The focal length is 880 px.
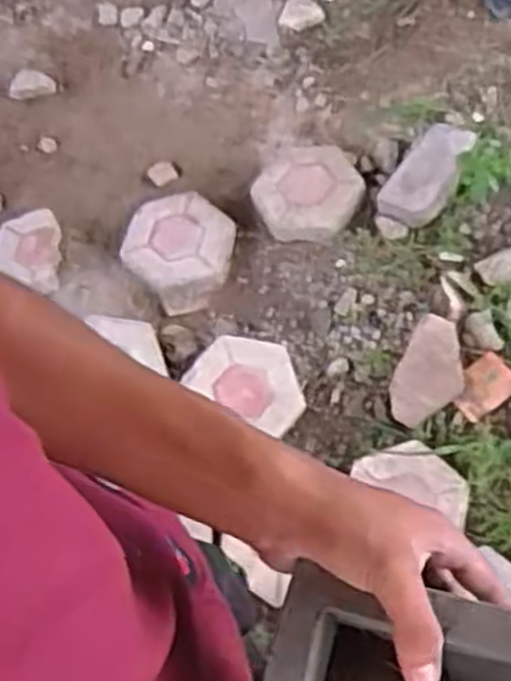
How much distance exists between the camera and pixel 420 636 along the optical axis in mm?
397

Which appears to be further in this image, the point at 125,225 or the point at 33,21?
the point at 33,21

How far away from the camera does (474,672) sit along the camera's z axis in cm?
42.7

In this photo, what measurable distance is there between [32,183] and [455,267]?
873 millimetres

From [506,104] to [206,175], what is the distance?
24.27 inches

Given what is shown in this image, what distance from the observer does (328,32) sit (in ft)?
6.202

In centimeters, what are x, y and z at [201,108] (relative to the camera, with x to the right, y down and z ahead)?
(-11.3, -48.8, 187.4)

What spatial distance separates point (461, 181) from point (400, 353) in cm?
34.5

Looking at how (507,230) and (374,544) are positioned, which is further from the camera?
(507,230)

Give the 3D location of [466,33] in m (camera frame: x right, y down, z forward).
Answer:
(0.428, -0.618, 1.792)

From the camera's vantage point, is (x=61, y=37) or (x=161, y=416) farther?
(x=61, y=37)

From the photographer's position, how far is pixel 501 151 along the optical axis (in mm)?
1672

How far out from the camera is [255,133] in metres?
1.808

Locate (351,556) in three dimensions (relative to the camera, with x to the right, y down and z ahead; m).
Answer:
(0.045, 0.102, 0.409)

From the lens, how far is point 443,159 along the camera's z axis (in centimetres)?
163.6

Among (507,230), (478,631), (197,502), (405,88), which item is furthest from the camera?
(405,88)

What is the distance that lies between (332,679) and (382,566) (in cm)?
8.6

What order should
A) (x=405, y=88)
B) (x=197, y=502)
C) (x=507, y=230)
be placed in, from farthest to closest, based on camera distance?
(x=405, y=88), (x=507, y=230), (x=197, y=502)

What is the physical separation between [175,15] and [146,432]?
5.482ft

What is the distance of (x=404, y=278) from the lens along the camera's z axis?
64.55 inches

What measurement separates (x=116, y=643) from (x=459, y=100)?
5.259 ft

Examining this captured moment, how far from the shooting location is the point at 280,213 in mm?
1686

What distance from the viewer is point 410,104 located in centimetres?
174.8
